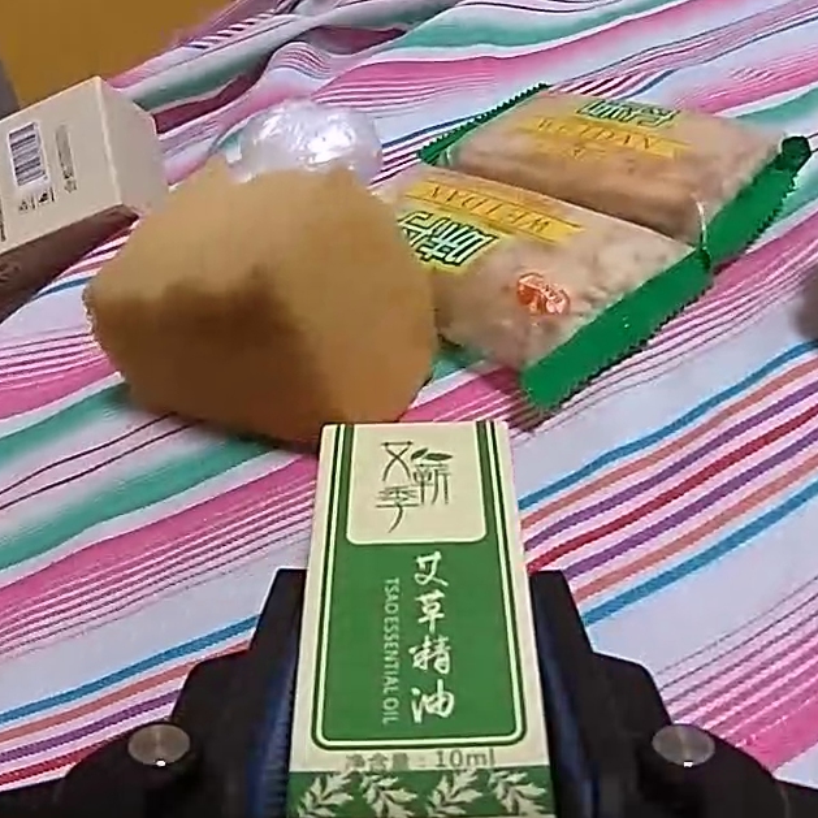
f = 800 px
(1) Suppose someone stood far beyond both objects, looking straight back toward the camera. Which would be farther from them, the barcode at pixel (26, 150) or the thicker yellow-ochre sponge block at pixel (272, 308)?
Solution: the thicker yellow-ochre sponge block
(2) Is the horizontal gap from the barcode to the left edge bigger than half the image width?
Solution: no
(3) After a vertical flip of this frame, where would the barcode appear: left or right?
Solution: left
(4) For the thicker yellow-ochre sponge block at pixel (272, 308) and the barcode to be equally far from the camera by moving only the thicker yellow-ochre sponge block at pixel (272, 308), should the thicker yellow-ochre sponge block at pixel (272, 308) go toward the camera or away from the camera?
Solution: away from the camera
